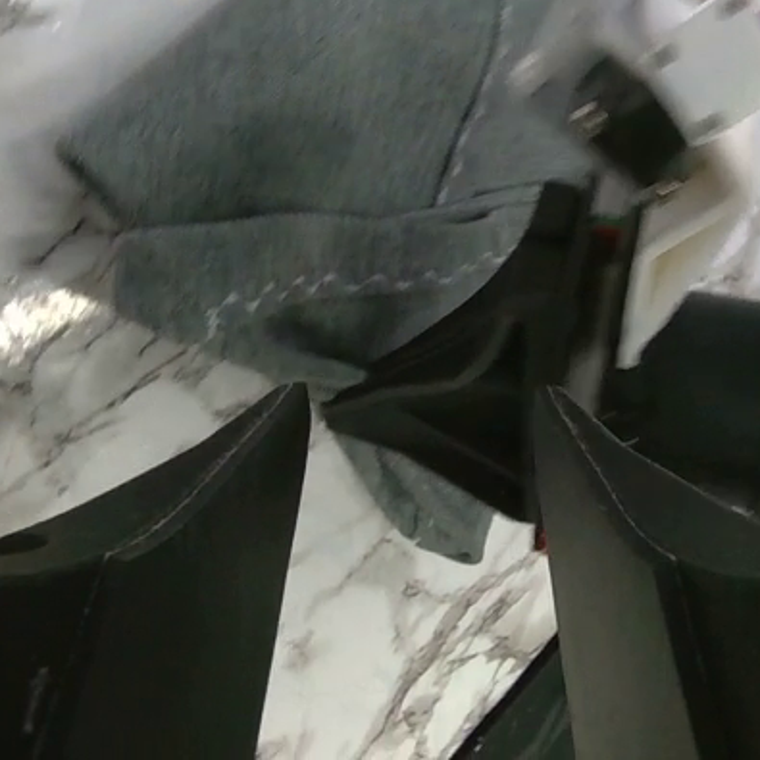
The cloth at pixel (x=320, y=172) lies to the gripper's left.
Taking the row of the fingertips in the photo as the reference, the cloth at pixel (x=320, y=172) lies above it.
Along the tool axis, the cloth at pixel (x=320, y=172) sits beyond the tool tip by 9.8 centimeters.
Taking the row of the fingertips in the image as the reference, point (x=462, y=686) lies below it.
